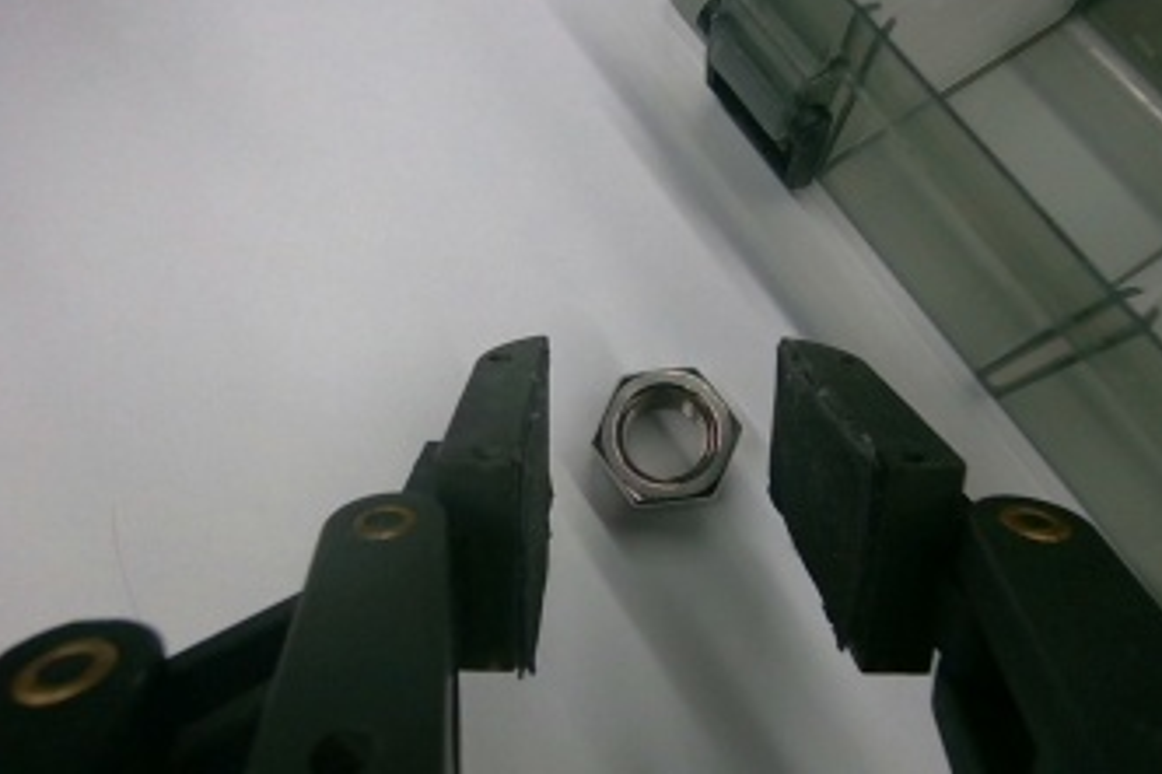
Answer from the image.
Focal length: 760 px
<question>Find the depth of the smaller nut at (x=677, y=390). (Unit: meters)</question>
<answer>about 0.121 m</answer>
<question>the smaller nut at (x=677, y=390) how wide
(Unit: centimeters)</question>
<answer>about 2.1 cm</answer>
